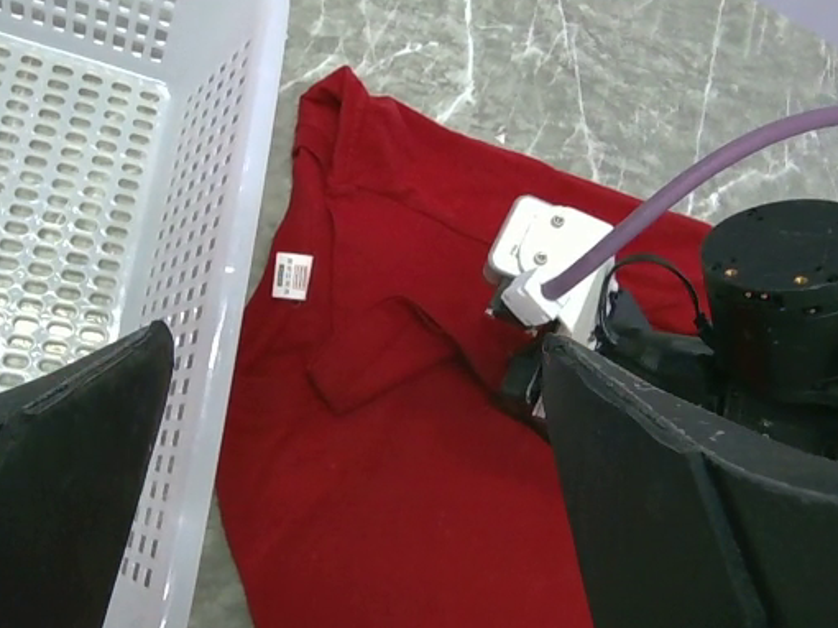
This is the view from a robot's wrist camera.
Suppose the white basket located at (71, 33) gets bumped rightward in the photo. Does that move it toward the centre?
yes
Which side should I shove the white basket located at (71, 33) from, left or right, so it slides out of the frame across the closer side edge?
right
